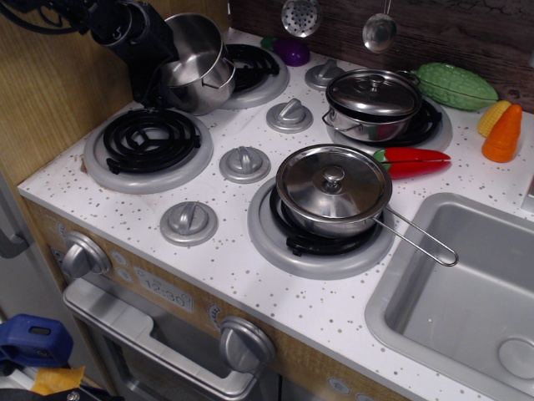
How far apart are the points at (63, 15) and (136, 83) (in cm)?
12.2
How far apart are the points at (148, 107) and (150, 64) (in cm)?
4.0
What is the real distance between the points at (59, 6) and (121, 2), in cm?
9.2
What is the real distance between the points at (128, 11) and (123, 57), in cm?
4.3
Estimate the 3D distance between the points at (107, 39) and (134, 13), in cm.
3.5
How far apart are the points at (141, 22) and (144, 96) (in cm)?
6.8
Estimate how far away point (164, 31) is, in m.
0.460
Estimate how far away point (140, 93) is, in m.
0.477
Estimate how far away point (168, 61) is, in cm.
47.6
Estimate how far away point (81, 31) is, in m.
0.412
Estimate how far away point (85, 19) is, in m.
0.410
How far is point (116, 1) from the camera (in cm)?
42.3
